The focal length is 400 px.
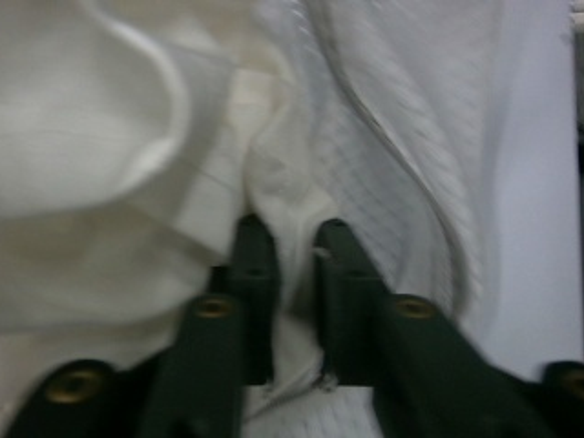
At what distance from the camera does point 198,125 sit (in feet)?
0.326

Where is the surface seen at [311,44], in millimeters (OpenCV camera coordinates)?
(6, -54, 124)

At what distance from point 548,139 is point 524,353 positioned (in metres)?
0.087

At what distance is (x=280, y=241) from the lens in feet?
0.309

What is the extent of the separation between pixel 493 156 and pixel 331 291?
0.126 meters

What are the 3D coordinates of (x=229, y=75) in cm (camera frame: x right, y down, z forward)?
(-1.8, -4.1, 11.1)

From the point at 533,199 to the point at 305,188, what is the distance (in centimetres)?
10.6

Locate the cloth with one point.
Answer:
(53, 137)

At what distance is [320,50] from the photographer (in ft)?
0.416

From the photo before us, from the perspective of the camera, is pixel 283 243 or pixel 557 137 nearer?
pixel 283 243

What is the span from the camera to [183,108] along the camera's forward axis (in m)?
0.095

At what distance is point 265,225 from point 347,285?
0.091 feet

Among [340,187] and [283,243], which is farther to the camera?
[340,187]

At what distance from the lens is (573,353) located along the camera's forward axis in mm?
129

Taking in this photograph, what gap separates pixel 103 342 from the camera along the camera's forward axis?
104mm

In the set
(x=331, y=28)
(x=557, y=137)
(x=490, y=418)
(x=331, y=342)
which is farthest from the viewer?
(x=557, y=137)

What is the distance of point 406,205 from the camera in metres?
0.135

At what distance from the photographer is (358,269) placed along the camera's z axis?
0.262ft
